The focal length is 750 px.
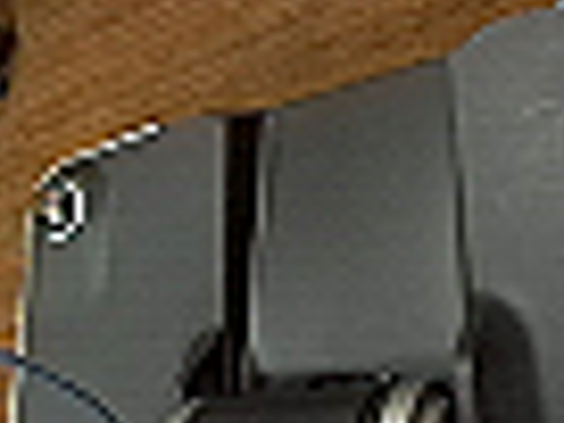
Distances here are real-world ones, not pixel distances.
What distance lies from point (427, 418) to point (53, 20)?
0.813 meters

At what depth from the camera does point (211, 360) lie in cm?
56.1

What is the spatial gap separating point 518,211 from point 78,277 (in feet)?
1.272

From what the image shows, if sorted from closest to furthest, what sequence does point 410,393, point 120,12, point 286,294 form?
point 410,393 < point 286,294 < point 120,12

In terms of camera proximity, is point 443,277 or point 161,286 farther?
point 161,286

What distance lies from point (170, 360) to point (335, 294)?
140 millimetres

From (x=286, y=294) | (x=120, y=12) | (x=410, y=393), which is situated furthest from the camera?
(x=120, y=12)

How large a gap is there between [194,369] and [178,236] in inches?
4.42

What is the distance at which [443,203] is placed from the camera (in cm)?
52.7

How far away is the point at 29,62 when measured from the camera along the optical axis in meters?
1.049

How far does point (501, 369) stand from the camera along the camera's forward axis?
0.430 m

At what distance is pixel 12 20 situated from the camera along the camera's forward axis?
1.088 metres

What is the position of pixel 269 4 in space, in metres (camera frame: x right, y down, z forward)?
(-0.012, -0.232, 0.853)

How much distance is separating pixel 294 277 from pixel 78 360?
0.204 m

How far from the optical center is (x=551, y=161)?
45.5 centimetres

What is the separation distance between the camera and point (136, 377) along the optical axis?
0.596m

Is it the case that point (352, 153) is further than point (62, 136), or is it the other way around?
point (62, 136)

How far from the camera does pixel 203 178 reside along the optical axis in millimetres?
616

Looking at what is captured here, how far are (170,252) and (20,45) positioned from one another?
1.969ft

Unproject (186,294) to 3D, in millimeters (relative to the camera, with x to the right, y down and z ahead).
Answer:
(-74, 66, 591)

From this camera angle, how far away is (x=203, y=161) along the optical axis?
620mm

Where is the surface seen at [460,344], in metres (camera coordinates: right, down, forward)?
(0.114, 0.085, 0.469)

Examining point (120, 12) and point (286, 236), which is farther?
point (120, 12)
